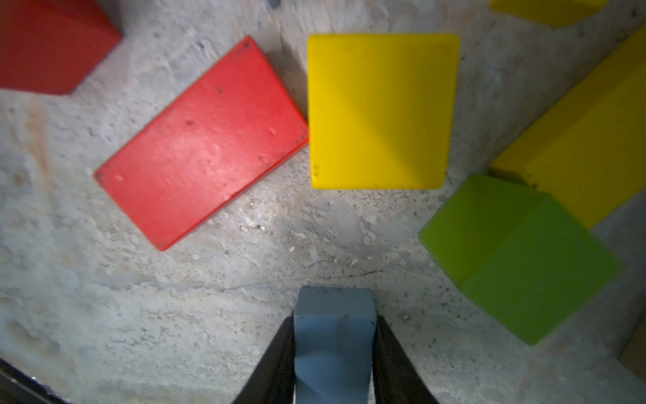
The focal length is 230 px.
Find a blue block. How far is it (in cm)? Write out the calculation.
Location: (335, 314)
Endpoints: (295, 345), (372, 345)
Size in the image = 372 − 295 = 77 px
Real size ≈ 2.8 cm
Distance = focal length × real size / size in the image = 230 × 2.8 / 77 = 8.4 cm
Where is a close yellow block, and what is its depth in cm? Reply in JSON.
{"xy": [391, 153], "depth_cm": 5.4}
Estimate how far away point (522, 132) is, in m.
0.076
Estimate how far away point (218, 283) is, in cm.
9.4
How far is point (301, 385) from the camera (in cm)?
8.6
